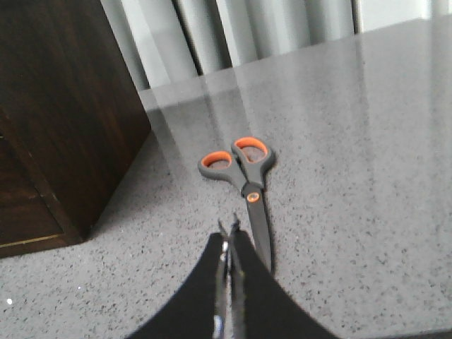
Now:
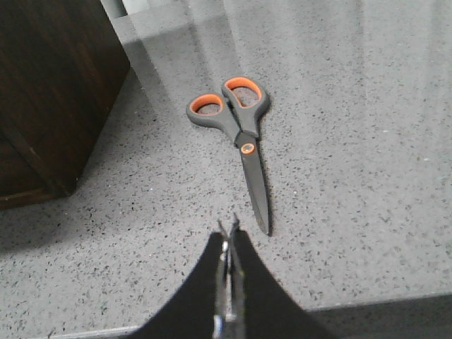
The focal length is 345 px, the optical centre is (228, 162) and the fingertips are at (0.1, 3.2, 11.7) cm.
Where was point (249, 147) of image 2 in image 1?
[254, 196]
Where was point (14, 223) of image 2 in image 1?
[29, 264]
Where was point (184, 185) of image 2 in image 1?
[192, 230]
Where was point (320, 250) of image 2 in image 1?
[320, 289]
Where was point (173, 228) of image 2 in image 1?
[180, 269]
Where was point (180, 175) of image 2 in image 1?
[189, 221]
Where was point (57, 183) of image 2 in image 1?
[73, 229]
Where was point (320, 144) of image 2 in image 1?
[321, 194]
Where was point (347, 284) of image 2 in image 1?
[346, 321]
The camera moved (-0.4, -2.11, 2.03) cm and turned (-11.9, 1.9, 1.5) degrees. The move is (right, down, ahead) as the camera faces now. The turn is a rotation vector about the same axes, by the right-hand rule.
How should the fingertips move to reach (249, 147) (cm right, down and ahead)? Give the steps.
In image 1: (254, 196)
Lens distortion: small
Without the rotation = (254, 196) rotated by (11.9, -1.9, -1.5) degrees = (242, 124)
Parallax in y = 124 − 147 = -23 px
Pixels from centre = 124 − 162 = -38 px
Depth = (focal length × move down − pixels from centre × move ahead) ÷ parallax = (345 × (-2.11) − (-38) × 2.03) ÷ (-23) = (-727.95 − (-77.14)) ÷ (-23) = -650.81 ÷ (-23) = 28.3 cm
Right of the camera = (x − centre x) × depth ÷ focal length = (249 − 228) × 28.3 ÷ 345 = 1.7 cm
Down from the camera = (y − centre y) × depth ÷ focal length = (147 − 162) × 28.3 ÷ 345 = -1.2 cm
Offset = (right, down, depth) − fingertips = (1.7, -1.2, 28.3) − (0.1, 3.2, 11.7) = (1.6, -4.4, 16.6) cm
Between the fingers? no
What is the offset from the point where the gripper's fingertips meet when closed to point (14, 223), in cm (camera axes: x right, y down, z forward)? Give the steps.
In image 1: (29, 264)
Lens distortion: small
Without the rotation = (29, 264) rotated by (11.9, -1.9, -1.5) degrees = (24, 196)
Parallax in y = 196 − 223 = -27 px
Pixels from centre = 196 − 162 = 34 px
Depth = (focal length × move down − pixels from centre × move ahead) ÷ parallax = (345 × (-2.11) − 34 × 2.03) ÷ (-27) = (-727.95 − 69.02) ÷ (-27) = -796.97 ÷ (-27) = 29.5 cm
Right of the camera ≈ -18.1 cm
Down from the camera ≈ 5.2 cm
Offset = (right, down, depth) − fingertips = (-18.1, 5.2, 29.5) − (0.1, 3.2, 11.7) = (-18.2, 2.0, 17.8) cm
Between the fingers? no
